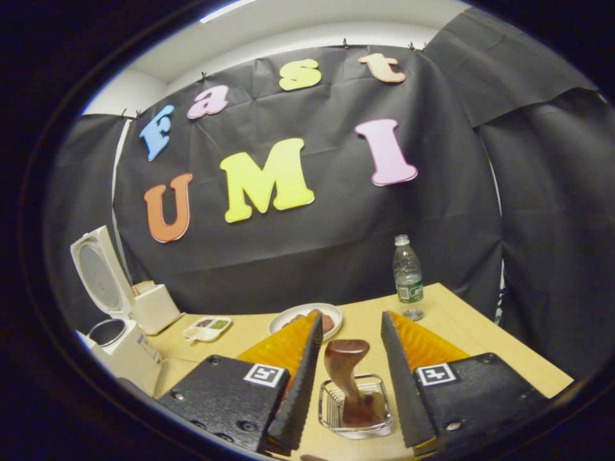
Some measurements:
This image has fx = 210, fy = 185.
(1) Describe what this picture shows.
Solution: A fisheye view shows a two-fingered gripper over a light wooden table with a wire basket, a plate of food, a bottle and an open white appliance, in front of a black curtain with colourful letters.
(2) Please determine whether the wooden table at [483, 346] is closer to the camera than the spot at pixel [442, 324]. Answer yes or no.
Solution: Yes
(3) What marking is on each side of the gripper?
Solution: Each side has a square black-and-white marker tag on it.
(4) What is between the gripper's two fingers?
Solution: A brown, curved-handled object in a wire basket
